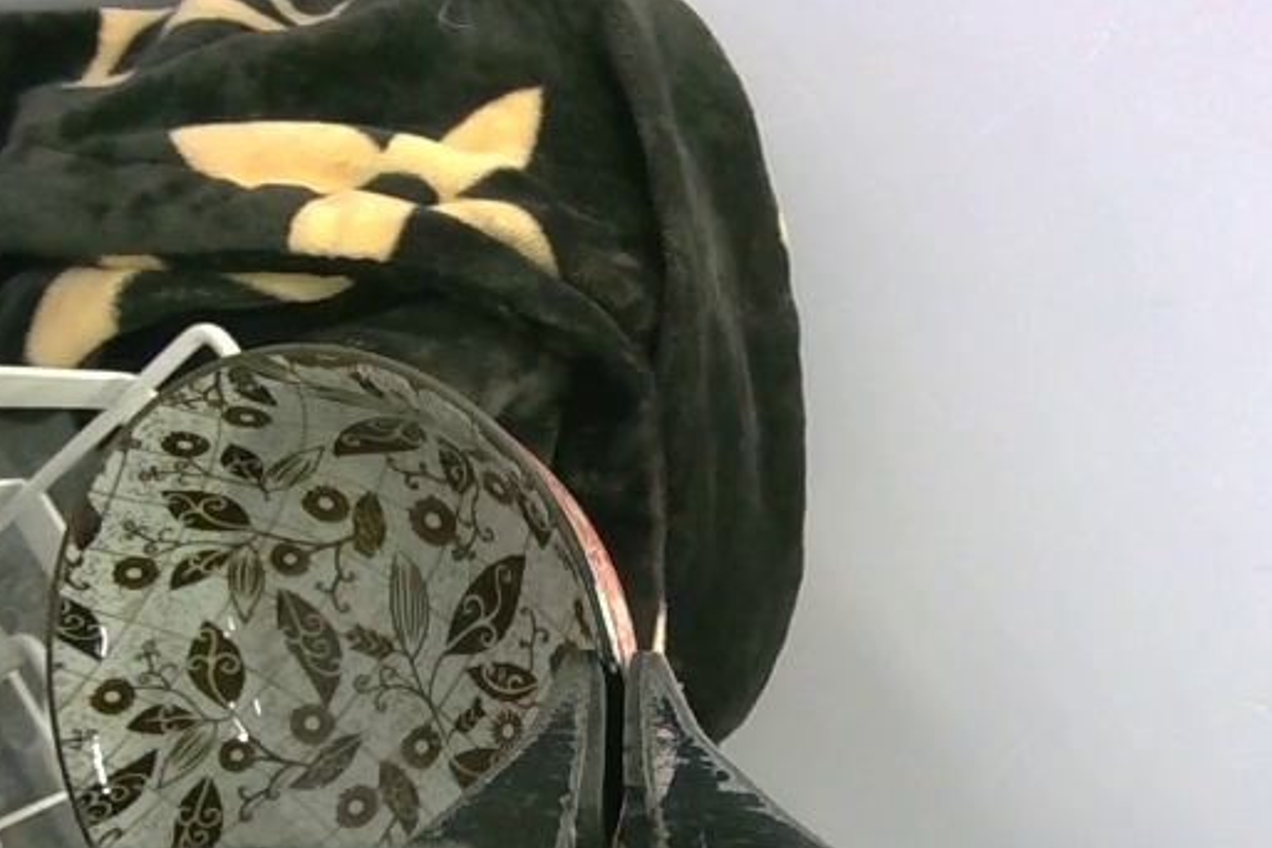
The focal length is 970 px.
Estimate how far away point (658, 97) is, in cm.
36.5
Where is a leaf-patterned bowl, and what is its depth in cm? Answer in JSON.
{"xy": [328, 586], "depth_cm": 18.8}
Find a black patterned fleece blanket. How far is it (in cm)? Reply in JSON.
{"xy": [472, 167], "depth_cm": 34.2}
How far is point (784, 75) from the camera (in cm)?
51.5
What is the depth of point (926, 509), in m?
0.544
